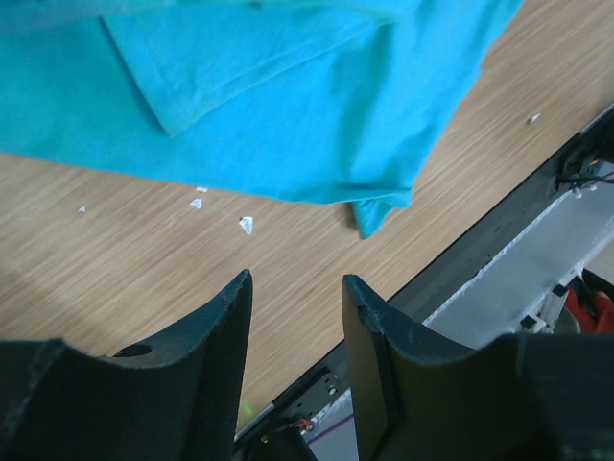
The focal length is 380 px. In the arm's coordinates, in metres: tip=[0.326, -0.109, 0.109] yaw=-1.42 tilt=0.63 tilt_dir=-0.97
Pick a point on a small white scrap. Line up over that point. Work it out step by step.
Small white scrap: pixel (246, 221)
Going straight down, the gripper lands at: (207, 181)
Error right in the picture ≈ 0.023 m
Error up in the picture ≈ -0.039 m
Picture right, in the arm's axes = (cos(yaw), sin(yaw)) = (cos(-1.42), sin(-1.42)) = (0.150, -0.989)
Picture up, in the arm's axes = (-sin(yaw), cos(yaw)) = (0.989, 0.150)
Move = error right · picture right + error up · picture up = 0.023 · (0.150, -0.989) + (-0.039) · (0.989, 0.150) = (-0.035, -0.029) m
Target = tip + move = (0.326, -0.109) + (-0.035, -0.029) = (0.291, -0.138) m
Distance to move = √((-0.035)² + (-0.029)²) = 0.045 m
Lined up before the move (within 0.02 m)? 0.045 ≥ 0.02, so no
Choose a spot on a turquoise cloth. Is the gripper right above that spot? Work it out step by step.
Turquoise cloth: pixel (324, 103)
Going straight down, the gripper lands at: (207, 181)
Error right in the picture ≈ 0.081 m
Error up in the picture ≈ 0.031 m
Picture right, in the arm's axes = (cos(yaw), sin(yaw)) = (cos(-1.42), sin(-1.42)) = (0.150, -0.989)
Picture up, in the arm's axes = (-sin(yaw), cos(yaw)) = (0.989, 0.150)
Move = error right · picture right + error up · picture up = 0.081 · (0.150, -0.989) + 0.031 · (0.989, 0.150) = (0.043, -0.075) m
Target = tip + move = (0.326, -0.109) + (0.043, -0.075) = (0.369, -0.184) m
Distance to move = √(0.043² + (-0.075)²) = 0.086 m
Lined up (within 0.02 m)? 0.086 ≥ 0.02, so no
